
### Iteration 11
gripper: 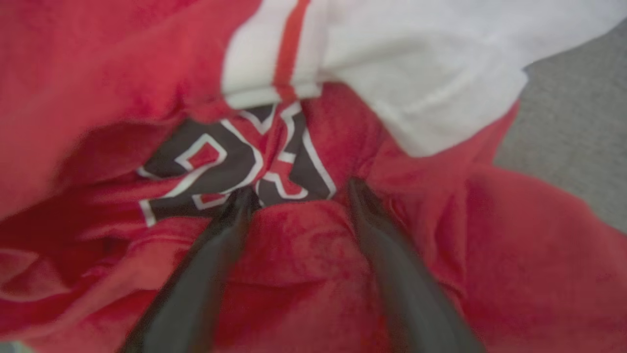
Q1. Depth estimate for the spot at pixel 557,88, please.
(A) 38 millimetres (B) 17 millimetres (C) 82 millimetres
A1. C


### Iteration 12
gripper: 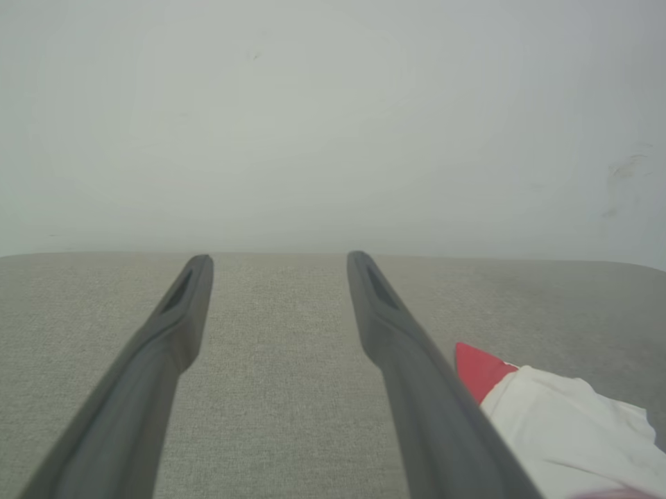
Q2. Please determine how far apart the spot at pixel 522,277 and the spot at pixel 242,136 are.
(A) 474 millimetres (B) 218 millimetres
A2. A

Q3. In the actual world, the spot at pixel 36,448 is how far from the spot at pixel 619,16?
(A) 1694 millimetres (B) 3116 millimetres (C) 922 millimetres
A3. C

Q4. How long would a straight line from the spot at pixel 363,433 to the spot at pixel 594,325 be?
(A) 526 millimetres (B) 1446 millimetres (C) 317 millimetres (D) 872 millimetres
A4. C

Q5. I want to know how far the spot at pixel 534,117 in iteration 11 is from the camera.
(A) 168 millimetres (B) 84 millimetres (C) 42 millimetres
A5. B

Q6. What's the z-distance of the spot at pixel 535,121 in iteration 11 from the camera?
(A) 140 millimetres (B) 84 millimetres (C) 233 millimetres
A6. B

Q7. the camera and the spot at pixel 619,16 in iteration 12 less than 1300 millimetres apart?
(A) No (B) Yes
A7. B

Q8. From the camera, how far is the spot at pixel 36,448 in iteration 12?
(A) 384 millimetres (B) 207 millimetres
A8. B

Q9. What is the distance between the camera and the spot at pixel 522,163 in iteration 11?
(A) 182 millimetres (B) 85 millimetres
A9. B

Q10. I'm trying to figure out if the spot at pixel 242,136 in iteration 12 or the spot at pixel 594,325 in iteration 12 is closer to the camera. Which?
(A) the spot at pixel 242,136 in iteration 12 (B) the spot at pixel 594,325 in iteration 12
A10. B

